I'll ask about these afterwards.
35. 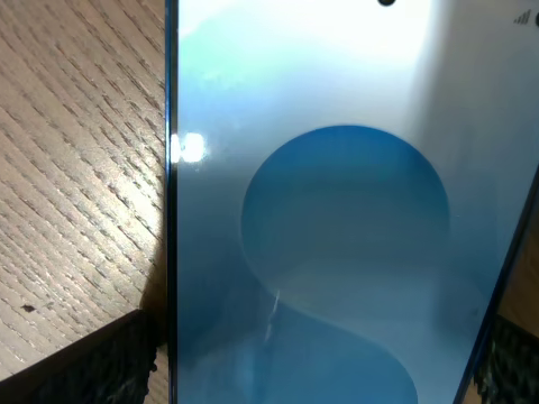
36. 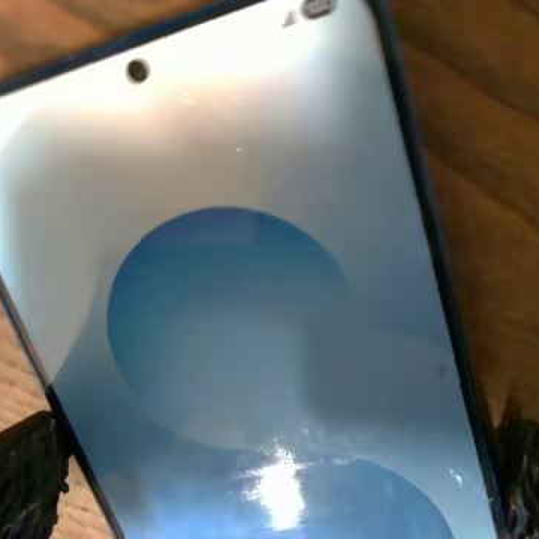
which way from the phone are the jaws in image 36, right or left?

right

